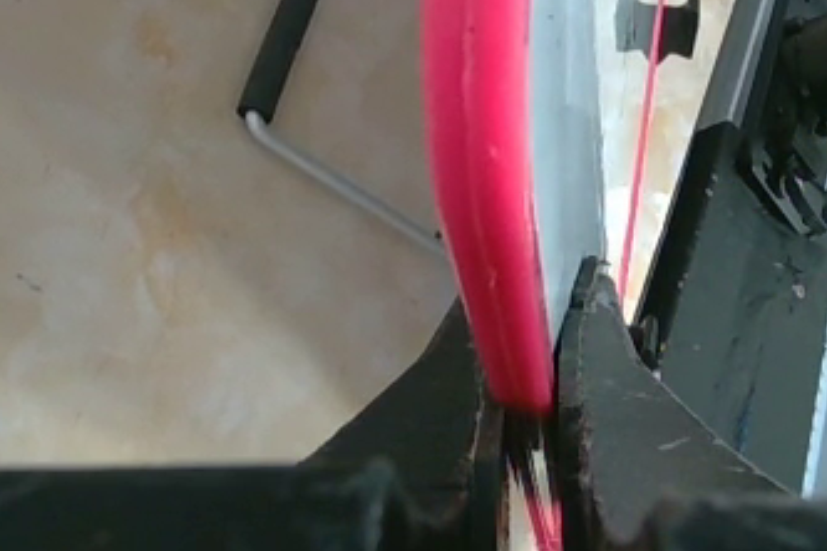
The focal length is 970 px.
Q1. How far must the fingertips go to be at the black grip near (291,23) in centimeters?
A1. Looks like 17.0 centimeters.

